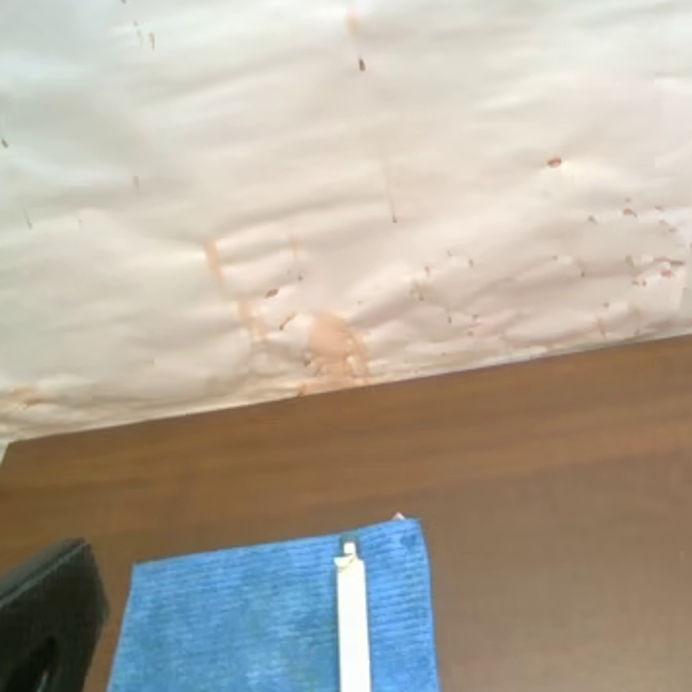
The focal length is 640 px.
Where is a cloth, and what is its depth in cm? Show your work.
Pixel: (229, 622)
Endpoints: (128, 605), (431, 605)
Size in pixels = 431 − 128 = 303 px
Physical size ≈ 29.3 cm
Distance = focal length × physical size ÷ size in pixels = 640 × 29.3 ÷ 303 = 61.9 cm
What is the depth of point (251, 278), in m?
0.65
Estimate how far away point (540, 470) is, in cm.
65.4
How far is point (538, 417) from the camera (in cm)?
69.8
